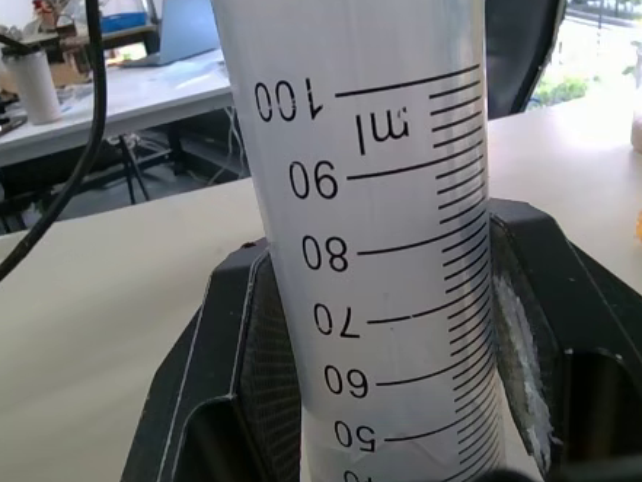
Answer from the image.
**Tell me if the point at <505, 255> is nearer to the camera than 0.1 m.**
yes

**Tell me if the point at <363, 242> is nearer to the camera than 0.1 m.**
yes

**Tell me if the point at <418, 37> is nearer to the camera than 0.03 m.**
no

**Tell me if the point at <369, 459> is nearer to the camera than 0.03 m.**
no

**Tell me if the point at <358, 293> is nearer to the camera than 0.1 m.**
yes

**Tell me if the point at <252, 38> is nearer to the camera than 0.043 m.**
no

